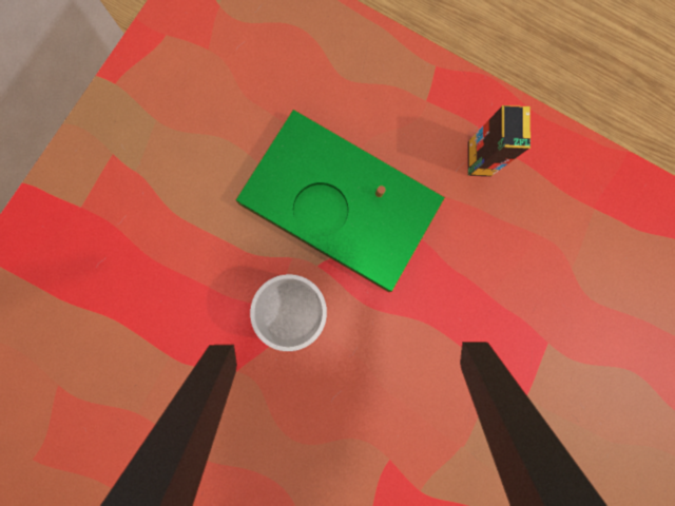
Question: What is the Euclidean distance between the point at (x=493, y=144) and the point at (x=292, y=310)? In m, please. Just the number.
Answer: 0.182

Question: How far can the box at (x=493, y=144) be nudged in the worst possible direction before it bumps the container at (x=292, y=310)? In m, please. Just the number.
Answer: 0.149

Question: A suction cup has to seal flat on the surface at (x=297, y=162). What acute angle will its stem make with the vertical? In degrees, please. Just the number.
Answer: 0

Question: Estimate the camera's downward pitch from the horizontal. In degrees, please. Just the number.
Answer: 83

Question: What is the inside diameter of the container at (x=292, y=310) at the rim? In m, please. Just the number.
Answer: 0.045

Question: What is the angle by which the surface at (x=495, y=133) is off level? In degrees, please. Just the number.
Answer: 90

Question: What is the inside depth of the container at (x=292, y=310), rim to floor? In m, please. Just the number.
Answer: 0.033

